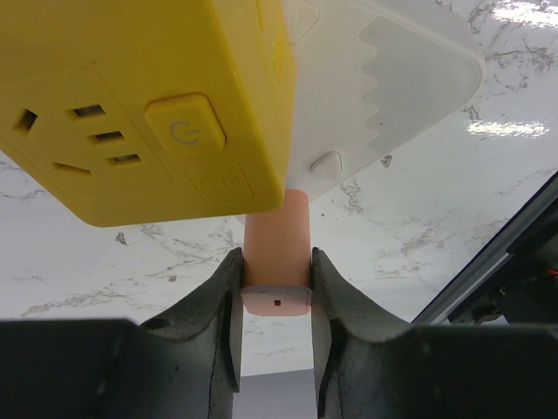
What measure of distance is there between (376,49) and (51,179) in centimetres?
10.1

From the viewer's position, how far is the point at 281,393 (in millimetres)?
554

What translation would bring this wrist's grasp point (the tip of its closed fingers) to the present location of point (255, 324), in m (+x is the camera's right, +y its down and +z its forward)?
(-0.029, 0.105, 0.222)

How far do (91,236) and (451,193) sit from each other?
25.3 centimetres

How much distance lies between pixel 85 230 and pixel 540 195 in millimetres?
338

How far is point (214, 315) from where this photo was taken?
0.076 m

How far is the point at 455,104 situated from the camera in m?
0.125

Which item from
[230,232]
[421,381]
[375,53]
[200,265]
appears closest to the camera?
[421,381]

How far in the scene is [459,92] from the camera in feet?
0.398

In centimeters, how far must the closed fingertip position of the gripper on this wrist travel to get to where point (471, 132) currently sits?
14.4

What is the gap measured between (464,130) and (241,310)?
0.583 ft

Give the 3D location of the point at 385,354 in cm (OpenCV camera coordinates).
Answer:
(1.3, 1.8, 4.2)

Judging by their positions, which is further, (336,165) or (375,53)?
(336,165)

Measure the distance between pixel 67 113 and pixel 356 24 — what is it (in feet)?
0.281

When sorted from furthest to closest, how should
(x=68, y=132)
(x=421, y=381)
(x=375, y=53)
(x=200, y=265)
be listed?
(x=200, y=265)
(x=375, y=53)
(x=68, y=132)
(x=421, y=381)

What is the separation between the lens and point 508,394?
30 millimetres

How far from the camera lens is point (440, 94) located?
0.403 feet

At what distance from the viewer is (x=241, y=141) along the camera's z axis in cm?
6.5

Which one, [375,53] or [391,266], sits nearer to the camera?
[375,53]

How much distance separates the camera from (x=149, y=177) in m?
0.074

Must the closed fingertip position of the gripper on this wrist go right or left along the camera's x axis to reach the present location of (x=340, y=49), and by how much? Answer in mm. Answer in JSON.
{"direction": "right", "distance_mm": 20}

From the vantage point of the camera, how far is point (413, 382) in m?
0.034

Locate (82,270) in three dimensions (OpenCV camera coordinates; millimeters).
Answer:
(-150, 44, 253)

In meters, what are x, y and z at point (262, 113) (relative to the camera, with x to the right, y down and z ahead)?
(-0.004, -0.020, 0.069)

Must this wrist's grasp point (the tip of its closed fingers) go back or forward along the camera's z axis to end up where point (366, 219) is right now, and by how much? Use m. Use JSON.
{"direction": "forward", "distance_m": 0.108}

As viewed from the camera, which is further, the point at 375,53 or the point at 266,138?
the point at 375,53

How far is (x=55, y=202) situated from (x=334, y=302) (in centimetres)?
18.9
